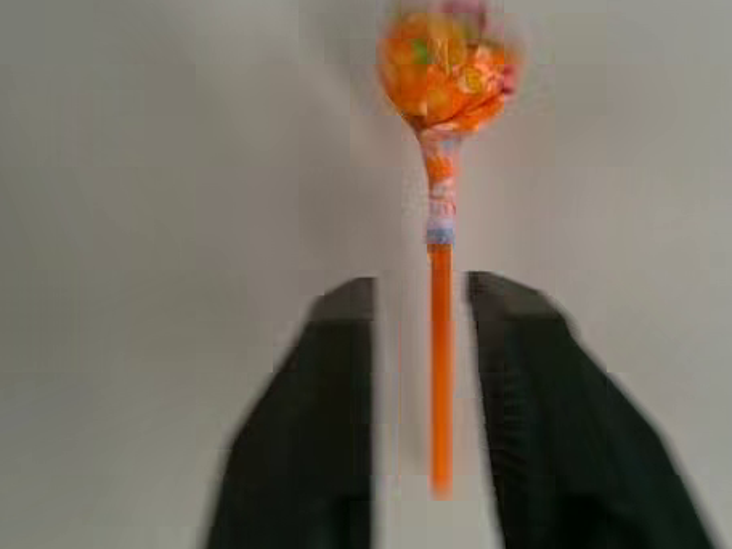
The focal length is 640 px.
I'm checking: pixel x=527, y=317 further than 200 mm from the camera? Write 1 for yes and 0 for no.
0

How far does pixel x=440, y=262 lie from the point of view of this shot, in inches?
4.6 in

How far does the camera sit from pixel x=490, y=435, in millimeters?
82 mm

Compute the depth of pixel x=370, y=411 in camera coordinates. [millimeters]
71 mm

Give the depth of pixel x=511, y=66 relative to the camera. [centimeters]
10.6 cm

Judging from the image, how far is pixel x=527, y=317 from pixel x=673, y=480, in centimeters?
2.4 cm

